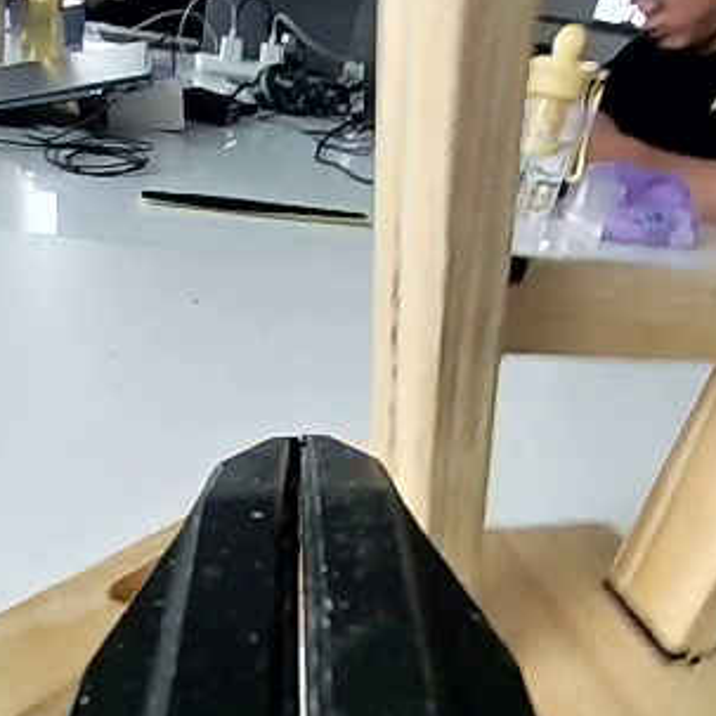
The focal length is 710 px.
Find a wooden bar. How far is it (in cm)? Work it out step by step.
Location: (629, 310)
Edges: (659, 358), (664, 269)
Size in the image = sqrt((664 - 659)^2 + (358 - 269)^2) = 89 px
Actual size: about 2.3 cm
Distance from the camera = focal length * actual size / size in the image = 710 * 2.3 / 89 = 18.3 cm
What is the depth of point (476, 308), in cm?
15.3
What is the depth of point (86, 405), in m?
0.338
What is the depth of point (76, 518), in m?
0.271
